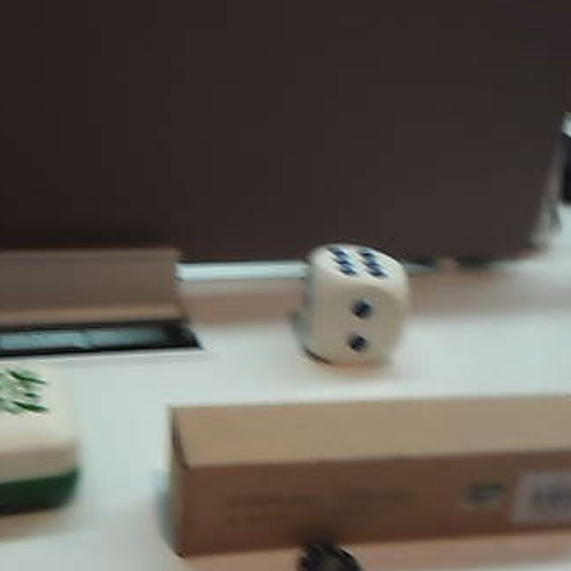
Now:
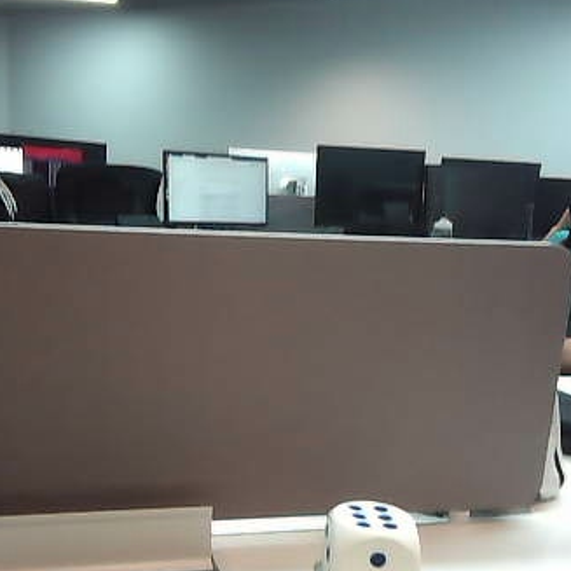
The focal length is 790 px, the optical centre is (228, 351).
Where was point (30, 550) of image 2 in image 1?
out of view
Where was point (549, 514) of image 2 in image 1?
[540, 263]
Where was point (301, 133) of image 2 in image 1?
out of view
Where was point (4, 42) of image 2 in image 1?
out of view
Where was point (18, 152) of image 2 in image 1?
out of view
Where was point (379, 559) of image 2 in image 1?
[364, 310]
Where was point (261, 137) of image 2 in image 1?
out of view
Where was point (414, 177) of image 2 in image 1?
out of view
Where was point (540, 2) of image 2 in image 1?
out of view
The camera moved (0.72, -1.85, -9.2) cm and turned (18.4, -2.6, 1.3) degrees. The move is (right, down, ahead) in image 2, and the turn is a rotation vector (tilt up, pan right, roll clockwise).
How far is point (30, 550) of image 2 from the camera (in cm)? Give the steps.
In image 1: out of view, so can't triangulate
Depth by eye ≈ 79.8 cm
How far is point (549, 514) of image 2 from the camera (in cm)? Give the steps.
In image 1: (540, 263)
Lens distortion: small
Corrected for the turn = (540, 263) rotated by (-18.4, 2.6, -1.3) degrees = (588, 513)
Disparity in x = 588 - 549 = 39 px
Pixels from centre = 588 - 228 = 360 px
Depth = (focal length · move right - pixels from centre · move ahead) / disparity = (790 · 0.72 - 360 · (-9.2)) / 39 = (568.8 - (-3312)) / 39 = 3880.8 / 39 = 99.5 cm
